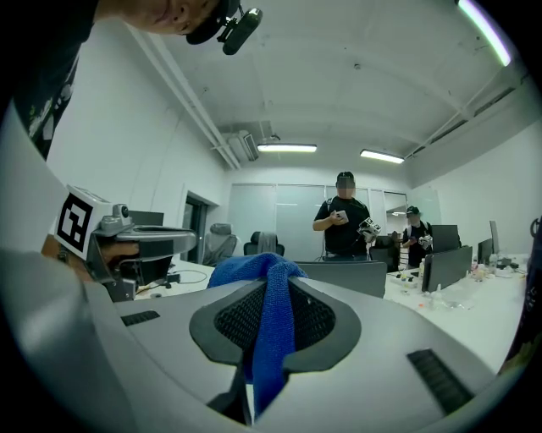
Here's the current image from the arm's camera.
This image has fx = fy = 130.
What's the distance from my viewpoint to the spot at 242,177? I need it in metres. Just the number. 3.01
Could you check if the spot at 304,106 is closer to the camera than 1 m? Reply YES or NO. NO
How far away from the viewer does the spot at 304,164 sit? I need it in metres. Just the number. 2.95
